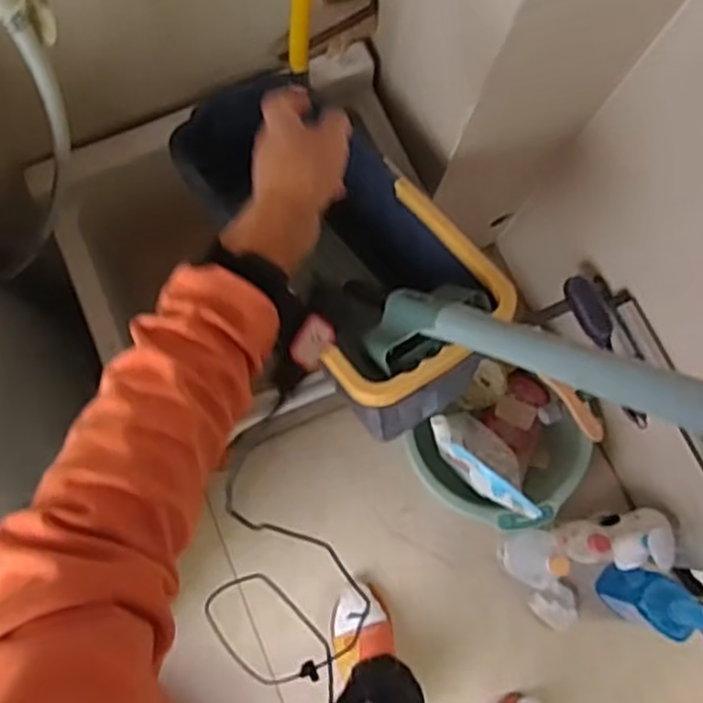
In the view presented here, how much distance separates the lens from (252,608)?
1285mm

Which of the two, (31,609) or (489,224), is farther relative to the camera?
(489,224)

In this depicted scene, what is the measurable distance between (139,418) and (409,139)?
730 millimetres

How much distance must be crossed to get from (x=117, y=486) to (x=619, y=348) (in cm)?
90.9

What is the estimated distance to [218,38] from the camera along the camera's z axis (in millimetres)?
890

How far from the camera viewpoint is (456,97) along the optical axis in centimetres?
75.5

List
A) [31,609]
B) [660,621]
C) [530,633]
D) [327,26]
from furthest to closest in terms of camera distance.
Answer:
[530,633] → [660,621] → [327,26] → [31,609]

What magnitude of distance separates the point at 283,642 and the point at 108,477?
41.88 inches

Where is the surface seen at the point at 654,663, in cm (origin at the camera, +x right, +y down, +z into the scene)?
(49.3, 50.5, 130.0)

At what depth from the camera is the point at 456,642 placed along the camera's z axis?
1.296 metres

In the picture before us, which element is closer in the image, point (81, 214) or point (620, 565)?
point (81, 214)

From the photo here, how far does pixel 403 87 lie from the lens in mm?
908

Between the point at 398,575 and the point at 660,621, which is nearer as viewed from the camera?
the point at 660,621

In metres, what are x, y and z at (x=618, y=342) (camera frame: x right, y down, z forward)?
(0.381, -0.017, 1.086)

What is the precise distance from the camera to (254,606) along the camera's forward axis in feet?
4.219

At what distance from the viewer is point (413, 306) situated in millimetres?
730

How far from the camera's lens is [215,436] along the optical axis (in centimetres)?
37.1

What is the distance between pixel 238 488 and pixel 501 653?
515mm

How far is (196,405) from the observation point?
1.175ft

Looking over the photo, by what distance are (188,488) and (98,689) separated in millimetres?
110

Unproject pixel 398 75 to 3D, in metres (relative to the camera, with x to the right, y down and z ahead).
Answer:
(0.061, -0.356, 0.913)

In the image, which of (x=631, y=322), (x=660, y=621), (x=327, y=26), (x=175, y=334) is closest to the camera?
(x=175, y=334)

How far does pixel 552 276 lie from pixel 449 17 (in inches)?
24.76
